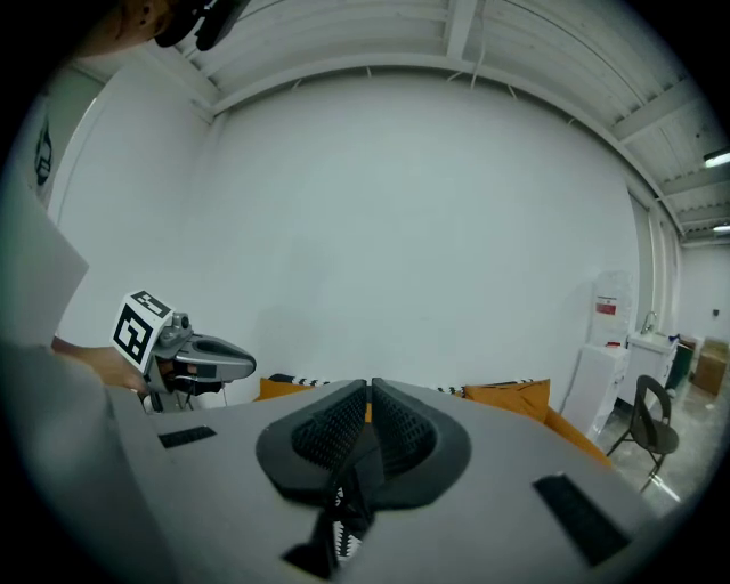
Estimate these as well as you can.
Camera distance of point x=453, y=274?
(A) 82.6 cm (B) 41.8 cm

A

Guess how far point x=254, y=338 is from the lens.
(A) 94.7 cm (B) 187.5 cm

A

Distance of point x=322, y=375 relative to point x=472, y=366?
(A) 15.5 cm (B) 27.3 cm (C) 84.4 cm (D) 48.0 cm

C

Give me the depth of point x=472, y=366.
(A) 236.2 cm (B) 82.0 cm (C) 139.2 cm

B

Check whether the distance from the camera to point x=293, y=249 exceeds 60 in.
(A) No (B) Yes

A

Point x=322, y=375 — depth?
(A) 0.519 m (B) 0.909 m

B

